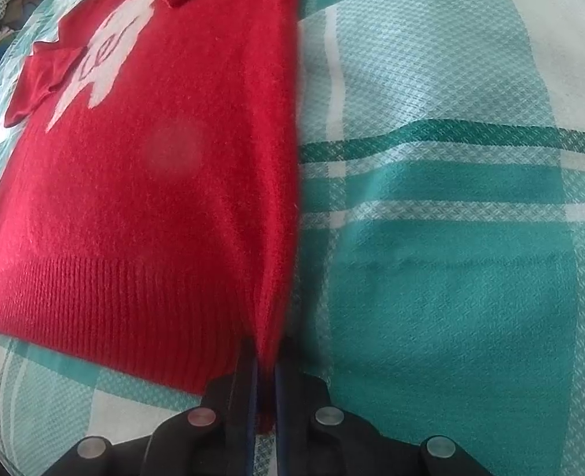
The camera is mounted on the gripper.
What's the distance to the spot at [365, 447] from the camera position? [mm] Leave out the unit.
64
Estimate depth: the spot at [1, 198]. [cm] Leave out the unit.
25.7
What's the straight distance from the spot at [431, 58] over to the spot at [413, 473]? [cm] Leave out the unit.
11.3
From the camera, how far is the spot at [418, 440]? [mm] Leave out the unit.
71
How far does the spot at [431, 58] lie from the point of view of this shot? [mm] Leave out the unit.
96
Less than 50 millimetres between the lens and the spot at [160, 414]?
no
